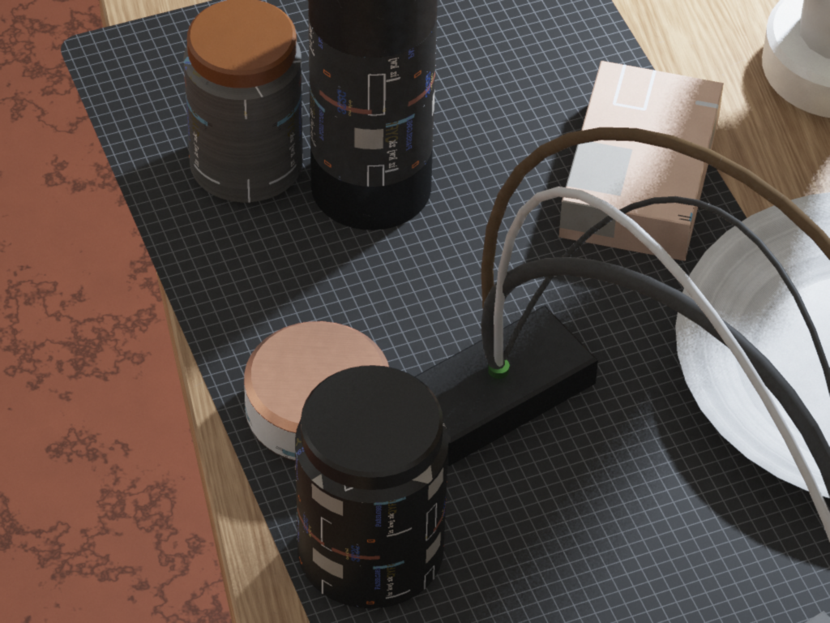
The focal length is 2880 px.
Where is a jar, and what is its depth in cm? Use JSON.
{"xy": [371, 487], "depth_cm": 151.7}
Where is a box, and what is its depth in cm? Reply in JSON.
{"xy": [640, 163], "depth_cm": 178.2}
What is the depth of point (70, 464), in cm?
266.7
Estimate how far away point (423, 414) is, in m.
1.54
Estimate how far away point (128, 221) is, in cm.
286.4
